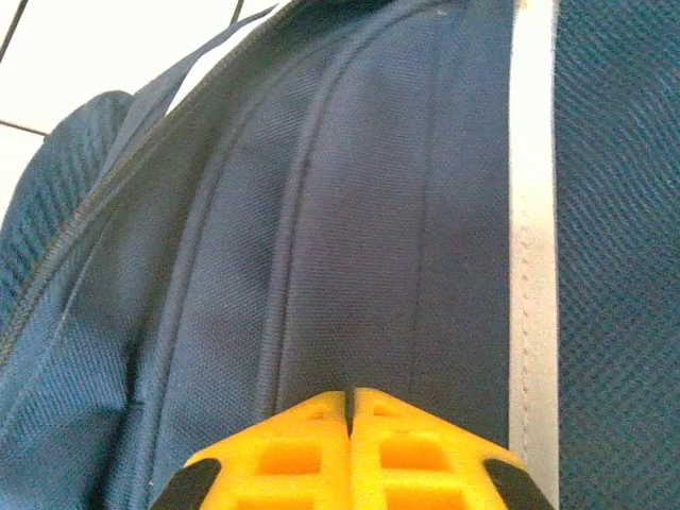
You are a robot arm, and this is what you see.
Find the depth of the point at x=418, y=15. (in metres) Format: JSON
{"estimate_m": 0.106}
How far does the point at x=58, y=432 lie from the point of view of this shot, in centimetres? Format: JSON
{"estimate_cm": 10.1}
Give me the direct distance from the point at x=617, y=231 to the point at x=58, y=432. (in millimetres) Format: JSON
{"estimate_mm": 134}
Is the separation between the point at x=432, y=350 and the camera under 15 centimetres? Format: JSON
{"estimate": true}
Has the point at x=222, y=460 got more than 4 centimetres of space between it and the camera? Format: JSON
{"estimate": true}
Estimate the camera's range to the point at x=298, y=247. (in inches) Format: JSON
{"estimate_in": 3.8}
